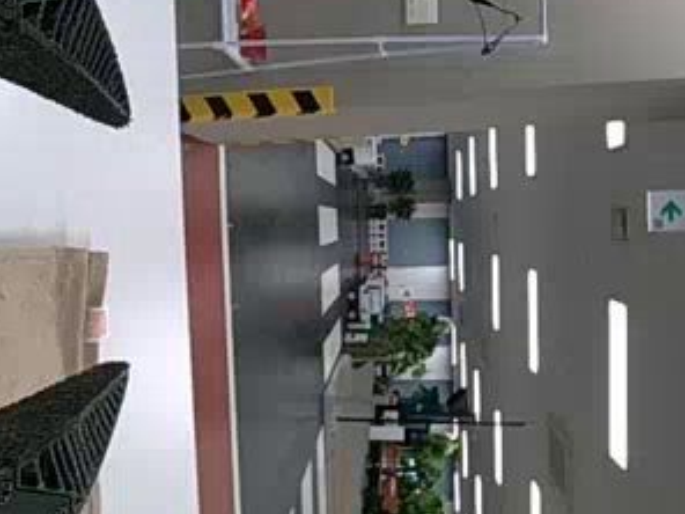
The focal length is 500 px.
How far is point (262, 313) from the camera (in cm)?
388.9
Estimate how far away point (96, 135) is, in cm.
42.1
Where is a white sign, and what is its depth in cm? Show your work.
Location: (669, 204)
Edge pixels: (671, 191), (671, 230)
Span in pixels = 230 - 191 = 39 px
Actual span ≈ 21.4 cm
Distance from the camera = focal length × actual span / span in pixels = 500 × 21.4 / 39 = 274.4 cm
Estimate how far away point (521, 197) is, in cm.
657.2
